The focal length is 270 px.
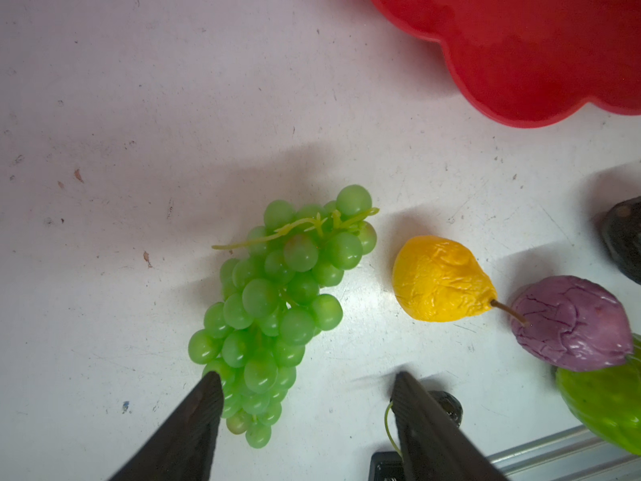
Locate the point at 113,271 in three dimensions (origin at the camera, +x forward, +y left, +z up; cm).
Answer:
(17.6, 14.1, -2.0)

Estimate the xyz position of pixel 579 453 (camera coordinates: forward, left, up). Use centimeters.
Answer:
(26.1, -23.5, -18.2)

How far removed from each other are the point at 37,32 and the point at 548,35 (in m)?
0.324

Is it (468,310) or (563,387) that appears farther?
(563,387)

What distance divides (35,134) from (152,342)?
14.5cm

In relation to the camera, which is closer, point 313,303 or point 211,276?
point 313,303

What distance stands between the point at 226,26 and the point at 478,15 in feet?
0.534

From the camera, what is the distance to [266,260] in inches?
5.61

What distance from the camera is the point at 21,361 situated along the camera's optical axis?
17.7 centimetres

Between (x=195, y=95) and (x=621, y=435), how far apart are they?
349mm

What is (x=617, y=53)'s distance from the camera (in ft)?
0.582

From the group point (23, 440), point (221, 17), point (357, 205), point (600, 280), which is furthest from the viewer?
point (600, 280)

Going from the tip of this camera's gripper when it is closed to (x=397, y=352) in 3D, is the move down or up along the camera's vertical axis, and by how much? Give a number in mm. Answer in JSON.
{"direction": "down", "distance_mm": 33}

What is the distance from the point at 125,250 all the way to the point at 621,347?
1.058ft

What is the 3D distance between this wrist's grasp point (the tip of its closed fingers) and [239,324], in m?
0.060

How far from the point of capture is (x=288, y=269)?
138 millimetres

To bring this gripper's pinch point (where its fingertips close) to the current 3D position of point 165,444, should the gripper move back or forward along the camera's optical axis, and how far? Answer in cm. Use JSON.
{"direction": "back", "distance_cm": 3.2}

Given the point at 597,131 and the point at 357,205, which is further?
the point at 597,131

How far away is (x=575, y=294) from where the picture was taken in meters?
0.185

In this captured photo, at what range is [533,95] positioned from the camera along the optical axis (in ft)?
0.538

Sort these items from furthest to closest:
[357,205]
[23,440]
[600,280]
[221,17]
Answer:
[600,280], [23,440], [221,17], [357,205]

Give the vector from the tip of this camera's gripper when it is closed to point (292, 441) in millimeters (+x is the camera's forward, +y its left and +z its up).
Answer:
(124, 17, -102)

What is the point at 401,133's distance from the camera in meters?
0.188

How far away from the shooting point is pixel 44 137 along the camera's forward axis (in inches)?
6.18

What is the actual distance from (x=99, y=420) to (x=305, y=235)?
21.1cm

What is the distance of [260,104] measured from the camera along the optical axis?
17.2cm

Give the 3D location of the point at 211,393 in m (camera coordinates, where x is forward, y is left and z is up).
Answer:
(0.084, 0.035, -0.045)
